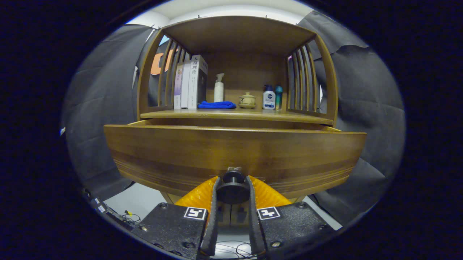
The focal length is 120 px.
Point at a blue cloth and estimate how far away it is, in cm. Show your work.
Pixel: (225, 105)
Edge pixels: (198, 104), (235, 105)
Span in pixels = √((235 - 198)² + (105 - 104)²) = 37 px
Physical span ≈ 14.5 cm
Depth = focal length · physical span / span in pixels = 120 · 14.5 / 37 = 47.0 cm
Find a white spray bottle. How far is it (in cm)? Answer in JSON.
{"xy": [219, 85], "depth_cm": 50.5}
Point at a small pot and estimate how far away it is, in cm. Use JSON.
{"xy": [246, 98], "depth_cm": 48.6}
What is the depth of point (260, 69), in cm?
51.6
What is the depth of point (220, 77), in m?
0.509
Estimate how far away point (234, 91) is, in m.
0.554
